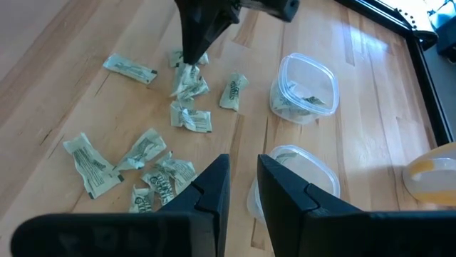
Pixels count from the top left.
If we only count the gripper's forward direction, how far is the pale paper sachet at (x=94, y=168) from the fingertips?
9.7 cm
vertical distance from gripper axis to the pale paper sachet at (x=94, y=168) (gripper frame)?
down 5.8 cm
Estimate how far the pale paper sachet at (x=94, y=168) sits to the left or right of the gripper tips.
left 13.8 cm
